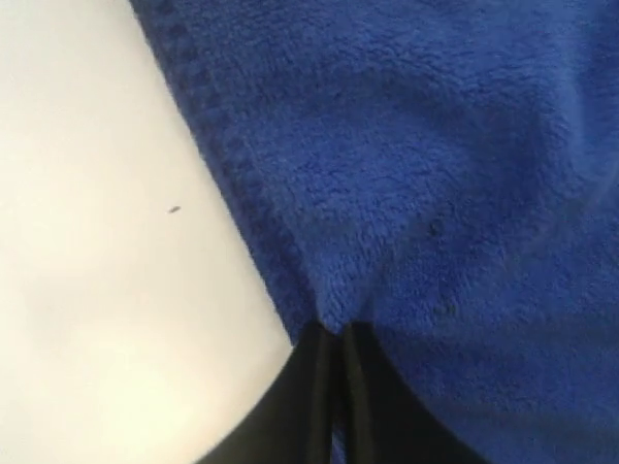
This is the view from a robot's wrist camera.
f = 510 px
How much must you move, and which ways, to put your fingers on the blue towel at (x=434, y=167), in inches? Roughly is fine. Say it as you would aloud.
right: one inch, up: two inches, back: zero inches
